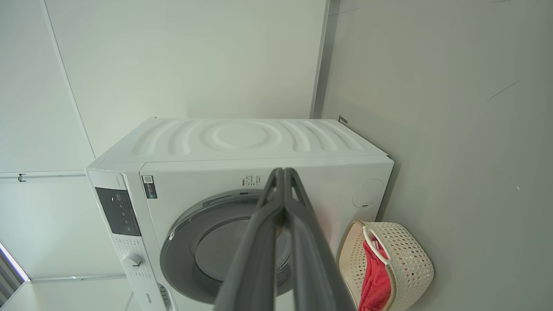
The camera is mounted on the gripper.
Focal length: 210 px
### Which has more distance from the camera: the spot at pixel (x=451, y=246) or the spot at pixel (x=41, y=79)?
The spot at pixel (x=41, y=79).

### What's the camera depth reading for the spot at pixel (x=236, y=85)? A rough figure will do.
About 100 centimetres.

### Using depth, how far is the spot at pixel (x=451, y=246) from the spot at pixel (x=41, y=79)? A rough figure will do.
About 154 centimetres.

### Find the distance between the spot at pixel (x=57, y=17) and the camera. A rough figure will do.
About 74 centimetres.

